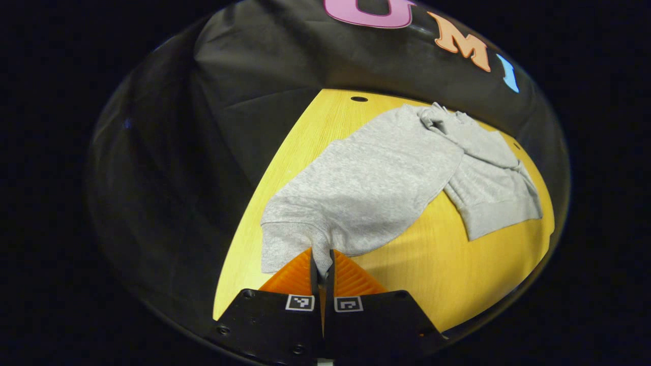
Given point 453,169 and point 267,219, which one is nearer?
point 267,219

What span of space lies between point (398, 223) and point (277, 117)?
0.546 metres

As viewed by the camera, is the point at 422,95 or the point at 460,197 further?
the point at 422,95

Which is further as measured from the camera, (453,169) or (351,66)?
(351,66)

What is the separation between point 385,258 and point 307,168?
151 mm

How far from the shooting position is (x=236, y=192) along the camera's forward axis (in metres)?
0.595

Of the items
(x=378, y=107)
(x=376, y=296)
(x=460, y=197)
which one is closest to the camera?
(x=376, y=296)

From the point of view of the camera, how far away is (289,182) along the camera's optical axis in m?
0.191

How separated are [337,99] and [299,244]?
0.470 meters

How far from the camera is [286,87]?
442 mm

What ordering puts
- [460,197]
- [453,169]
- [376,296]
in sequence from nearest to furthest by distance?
[376,296] < [460,197] < [453,169]

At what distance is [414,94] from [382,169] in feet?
1.640

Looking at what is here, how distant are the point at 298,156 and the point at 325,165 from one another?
6.4 centimetres

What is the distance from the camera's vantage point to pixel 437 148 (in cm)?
23.0

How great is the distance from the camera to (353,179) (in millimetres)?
191

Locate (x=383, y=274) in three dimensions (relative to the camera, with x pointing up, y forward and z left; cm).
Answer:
(-9.3, 12.6, -5.5)

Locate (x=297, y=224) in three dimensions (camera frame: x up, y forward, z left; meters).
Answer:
(-0.039, 0.147, 0.026)

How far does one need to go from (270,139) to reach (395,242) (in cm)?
57.6

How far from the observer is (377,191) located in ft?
0.586

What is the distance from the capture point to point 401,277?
0.122 m

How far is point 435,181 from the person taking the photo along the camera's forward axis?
186mm

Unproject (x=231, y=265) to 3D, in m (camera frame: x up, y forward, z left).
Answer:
(-0.092, 0.129, 0.096)

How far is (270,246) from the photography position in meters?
0.140
